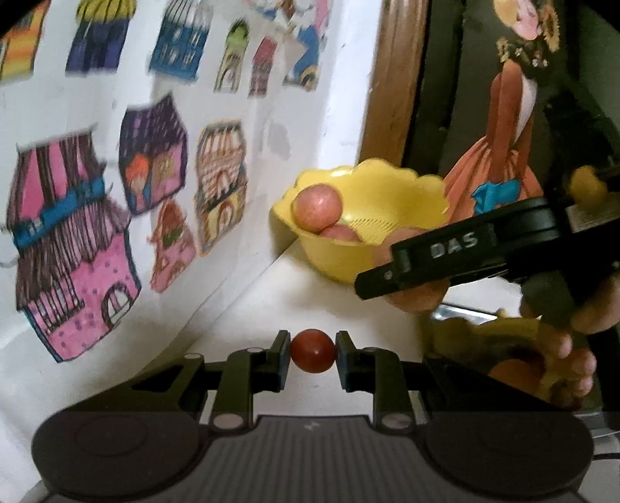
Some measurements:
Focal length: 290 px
### Which has the larger distance to the camera, the spot at pixel (335,37) or the small red fruit at (313,350)?
spot at pixel (335,37)

### Calculate the distance from the small red fruit at (313,350) to the spot at pixel (344,282). Measure in inches. Leave out the unit.
8.9

### How far are the spot at pixel (264,146) and the spot at pixel (335,37) from each other (inches)? Leave out the unit.
11.2

### Quick one: the spot at pixel (338,208) nearer the lens than the spot at pixel (264,146)? (Y/N)
N

### i need the depth for the spot at pixel (388,183)
Measure in inches. Leave out the unit.
16.4

### Under 60 in from the camera, the spot at pixel (458,103)? (Y/N)
Y

### depth from camera for the spot at pixel (239,227)
Measure in inches. Leave out the unit.
10.9

